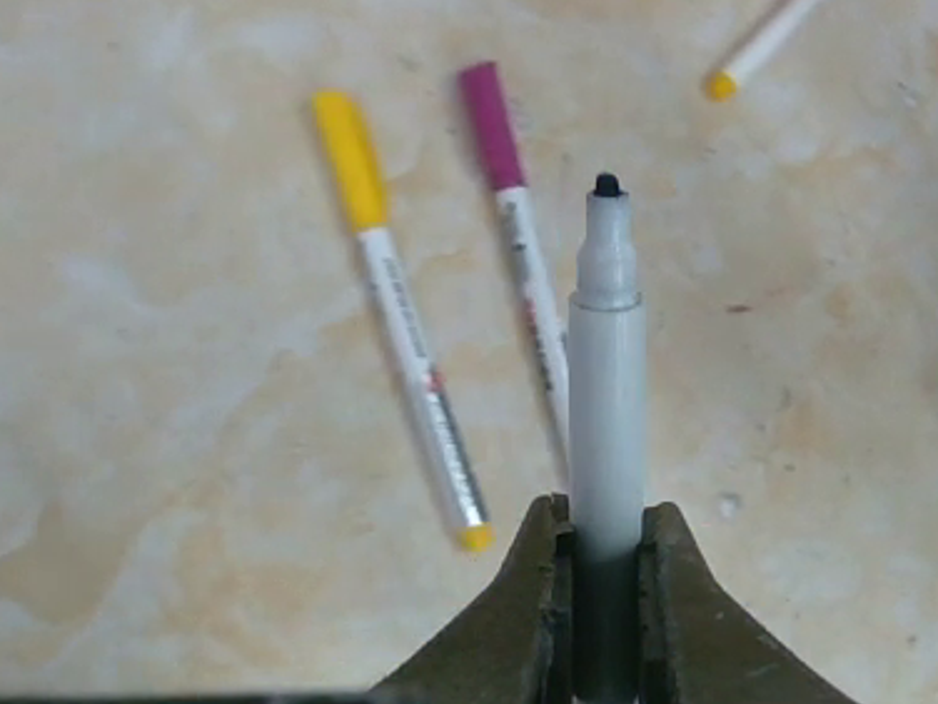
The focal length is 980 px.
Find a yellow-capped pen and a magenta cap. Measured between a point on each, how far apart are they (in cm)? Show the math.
Yellow-capped pen: pixel (343, 133), depth ≈ 28.2 cm
Magenta cap: pixel (482, 88), depth ≈ 29.8 cm
Offset across the image ≈ 4.3 cm
Depth offset = 29.8 - 28.2 = 1.6 cm
Distance = √(offset across the image² + depth offset²) = √(4.3² + 1.6²) = 4.6 cm
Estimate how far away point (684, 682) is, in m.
0.082
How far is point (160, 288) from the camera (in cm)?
27.1
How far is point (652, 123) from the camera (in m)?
0.330
